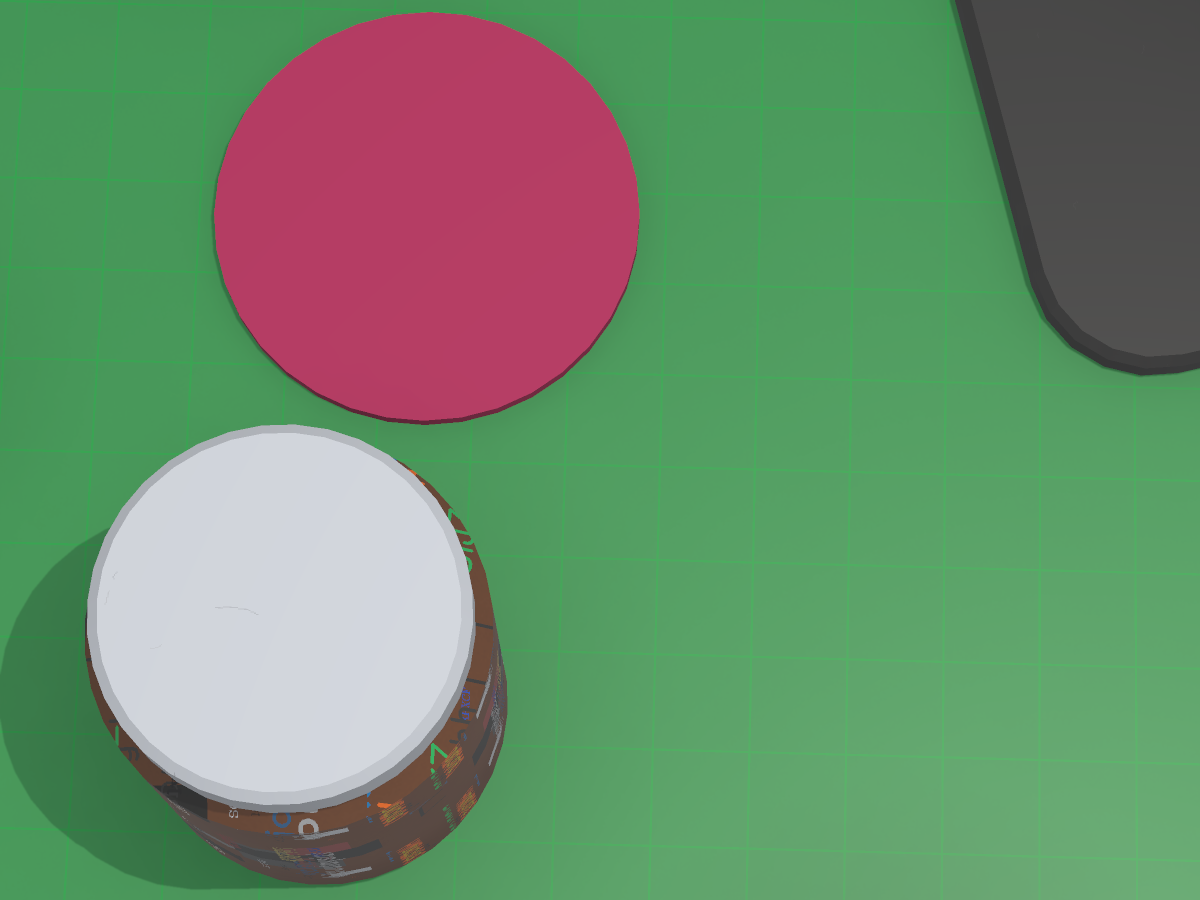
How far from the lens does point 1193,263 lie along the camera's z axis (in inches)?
30.11

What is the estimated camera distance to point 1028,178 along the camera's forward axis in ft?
2.52

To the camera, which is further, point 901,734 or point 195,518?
point 901,734

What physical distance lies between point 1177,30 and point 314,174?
18.6 cm

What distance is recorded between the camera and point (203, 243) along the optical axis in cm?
77.8

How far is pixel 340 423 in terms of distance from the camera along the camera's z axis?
30.26 inches

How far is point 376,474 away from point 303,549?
19mm

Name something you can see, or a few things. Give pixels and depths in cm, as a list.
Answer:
- coaster [427, 218]: 77.4 cm

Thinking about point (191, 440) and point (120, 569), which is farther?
point (191, 440)

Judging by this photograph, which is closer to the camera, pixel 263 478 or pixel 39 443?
pixel 263 478

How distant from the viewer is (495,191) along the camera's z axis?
0.78 m

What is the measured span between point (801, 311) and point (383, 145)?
0.315 ft

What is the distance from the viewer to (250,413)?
769 millimetres

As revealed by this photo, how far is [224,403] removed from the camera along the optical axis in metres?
0.77

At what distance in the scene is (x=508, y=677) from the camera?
0.76m

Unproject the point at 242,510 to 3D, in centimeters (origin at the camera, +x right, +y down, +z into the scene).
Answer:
(-6.4, 1.1, 65.3)

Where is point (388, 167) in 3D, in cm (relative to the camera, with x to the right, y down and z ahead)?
(-4.5, -6.0, 77.7)

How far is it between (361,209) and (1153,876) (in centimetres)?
21.6
